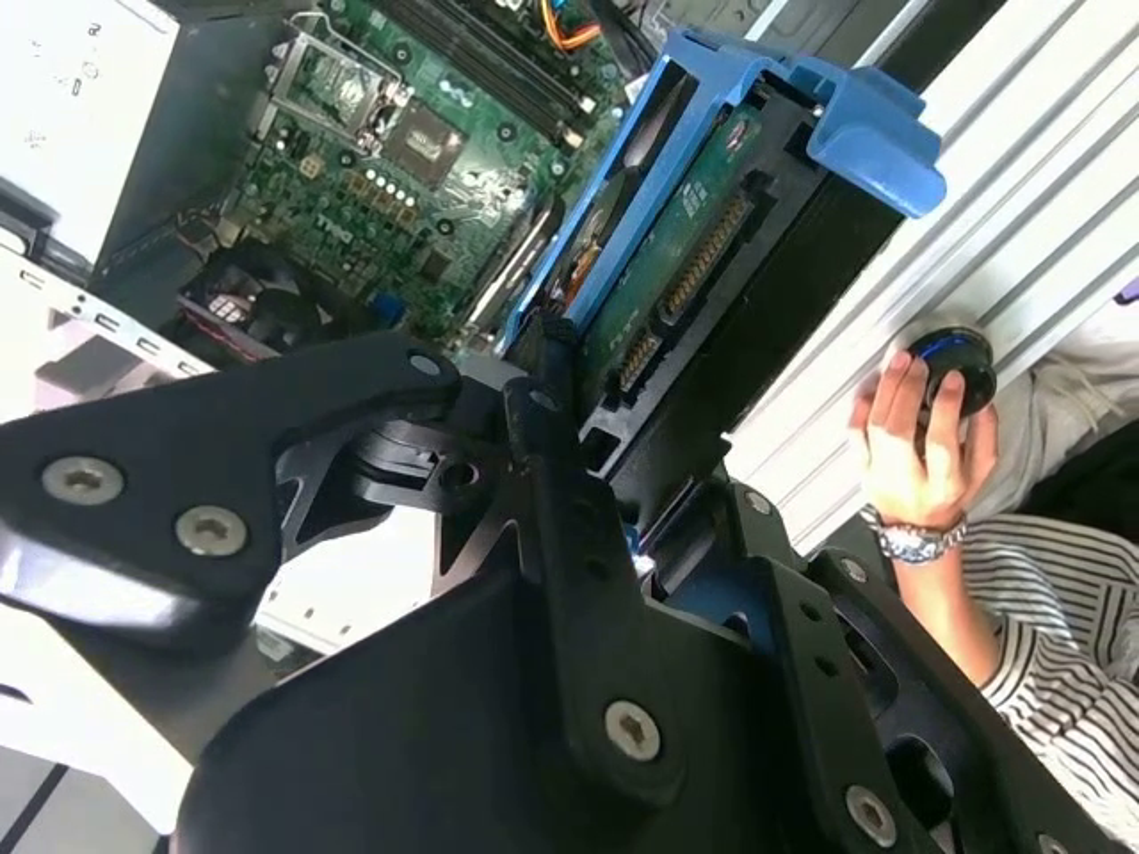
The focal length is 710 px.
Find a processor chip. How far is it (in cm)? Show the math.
Position in the image: (424, 146)
Edges: (397, 126), (453, 164)
Size in pixels = sqrt((453 - 397)**2 + (164 - 126)**2) = 68 px
Actual size ~ 4.1 cm
Depth = focal length * actual size / size in pixels = 710 * 4.1 / 68 = 42.8 cm
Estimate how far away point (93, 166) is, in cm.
32.2
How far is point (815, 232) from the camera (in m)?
0.11
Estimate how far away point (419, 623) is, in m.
0.07
